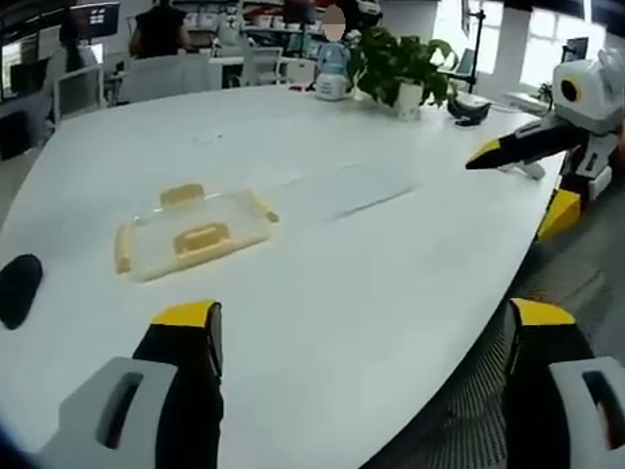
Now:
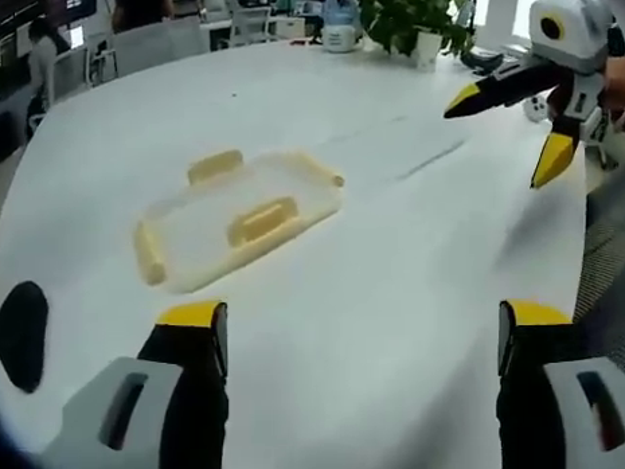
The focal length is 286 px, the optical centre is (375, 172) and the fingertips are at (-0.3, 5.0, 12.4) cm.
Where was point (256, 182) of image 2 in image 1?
[208, 209]
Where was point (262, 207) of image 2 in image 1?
[201, 228]
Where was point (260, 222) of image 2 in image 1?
[198, 238]
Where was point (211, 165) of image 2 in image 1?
[177, 193]
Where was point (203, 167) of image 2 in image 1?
[171, 194]
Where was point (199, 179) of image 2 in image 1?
[169, 202]
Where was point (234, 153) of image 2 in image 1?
[196, 186]
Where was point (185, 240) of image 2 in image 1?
[149, 246]
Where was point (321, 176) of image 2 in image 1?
[259, 211]
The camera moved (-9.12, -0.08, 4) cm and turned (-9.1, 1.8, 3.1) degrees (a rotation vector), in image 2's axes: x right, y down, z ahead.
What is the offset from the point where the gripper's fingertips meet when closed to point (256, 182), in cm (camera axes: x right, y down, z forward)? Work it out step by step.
Same point in image 1: (208, 209)
Lens distortion: too large to triangulate
Depth ≈ 27.1 cm
Right of the camera ≈ -12.0 cm
Down from the camera ≈ 0.9 cm
From the fingertips = (right, down, depth) − fingertips = (-12.0, 0.9, 27.1) − (-0.3, 5.0, 12.4) = (-11.7, -4.1, 14.7) cm
Is that point where the fingertips would close? no
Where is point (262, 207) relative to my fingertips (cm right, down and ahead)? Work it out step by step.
Same point in image 1: (201, 228)
Lens distortion: too large to triangulate
Depth ≈ 19.5 cm
Right of the camera ≈ -8.2 cm
Down from the camera ≈ 2.5 cm
From the fingertips = (right, down, depth) − fingertips = (-8.2, 2.5, 19.5) − (-0.3, 5.0, 12.4) = (-7.9, -2.5, 7.1) cm
Is that point where the fingertips would close? no
